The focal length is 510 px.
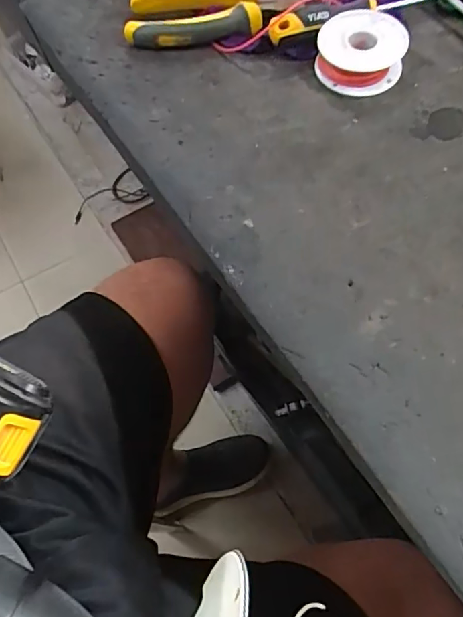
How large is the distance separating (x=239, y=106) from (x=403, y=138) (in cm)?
11.8

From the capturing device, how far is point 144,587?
36.6cm

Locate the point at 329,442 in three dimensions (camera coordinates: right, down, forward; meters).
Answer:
(0.119, 0.163, 0.610)

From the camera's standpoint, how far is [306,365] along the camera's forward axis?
27.2cm

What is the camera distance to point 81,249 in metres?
1.28

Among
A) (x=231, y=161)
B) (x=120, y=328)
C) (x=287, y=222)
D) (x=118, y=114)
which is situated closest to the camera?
(x=287, y=222)

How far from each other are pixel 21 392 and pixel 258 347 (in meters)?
0.41

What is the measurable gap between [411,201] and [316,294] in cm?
9.3

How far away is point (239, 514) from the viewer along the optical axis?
3.084ft

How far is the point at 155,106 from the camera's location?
0.39 metres

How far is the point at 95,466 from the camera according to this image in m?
0.43

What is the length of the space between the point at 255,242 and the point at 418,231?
0.10m

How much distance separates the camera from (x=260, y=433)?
99.1 centimetres

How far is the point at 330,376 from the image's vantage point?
0.27m

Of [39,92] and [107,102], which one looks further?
[39,92]

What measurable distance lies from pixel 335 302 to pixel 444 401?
77 millimetres

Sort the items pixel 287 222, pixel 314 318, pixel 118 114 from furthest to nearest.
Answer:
pixel 118 114
pixel 287 222
pixel 314 318

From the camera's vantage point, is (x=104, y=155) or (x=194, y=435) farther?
(x=104, y=155)

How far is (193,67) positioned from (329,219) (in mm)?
180

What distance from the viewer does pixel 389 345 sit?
271 millimetres

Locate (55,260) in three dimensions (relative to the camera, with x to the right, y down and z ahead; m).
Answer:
(-0.436, -0.118, 1.273)

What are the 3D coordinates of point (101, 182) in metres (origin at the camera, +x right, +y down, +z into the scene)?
(-0.350, -0.338, 1.390)

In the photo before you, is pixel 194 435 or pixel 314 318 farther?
pixel 194 435
